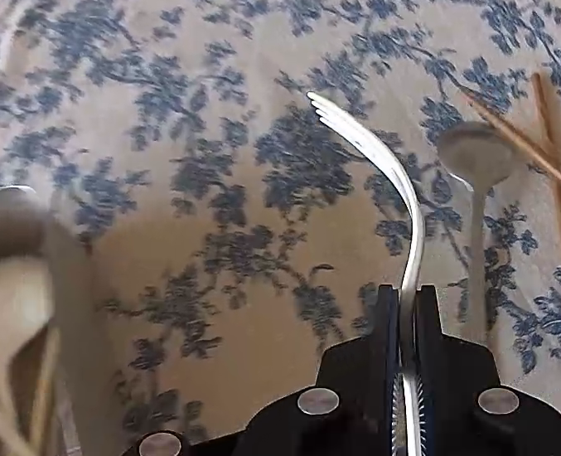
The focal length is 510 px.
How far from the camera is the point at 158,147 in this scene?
282mm

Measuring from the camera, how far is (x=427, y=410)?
80 millimetres

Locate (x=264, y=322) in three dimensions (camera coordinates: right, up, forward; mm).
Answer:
(-8, -43, 230)

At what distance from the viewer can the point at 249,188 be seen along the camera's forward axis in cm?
26.3

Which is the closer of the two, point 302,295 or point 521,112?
point 302,295

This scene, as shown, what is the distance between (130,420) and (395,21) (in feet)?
0.918

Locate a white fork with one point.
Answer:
(403, 184)

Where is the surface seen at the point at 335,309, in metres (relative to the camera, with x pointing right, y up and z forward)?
(0.024, -0.037, 0.227)

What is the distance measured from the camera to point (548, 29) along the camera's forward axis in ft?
0.959

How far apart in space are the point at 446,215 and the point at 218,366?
5.15 inches

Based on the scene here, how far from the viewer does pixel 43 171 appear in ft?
0.936

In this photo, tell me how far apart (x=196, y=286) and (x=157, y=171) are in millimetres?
71

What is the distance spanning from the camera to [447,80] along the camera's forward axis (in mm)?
280

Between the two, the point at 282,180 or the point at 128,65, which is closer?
the point at 282,180

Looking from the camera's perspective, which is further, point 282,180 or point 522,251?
point 282,180

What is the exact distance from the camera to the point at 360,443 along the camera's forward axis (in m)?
0.077

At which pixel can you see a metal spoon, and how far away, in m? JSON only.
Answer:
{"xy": [475, 162], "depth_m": 0.252}

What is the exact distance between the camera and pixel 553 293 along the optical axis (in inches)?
8.47

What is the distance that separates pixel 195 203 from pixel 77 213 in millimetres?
70
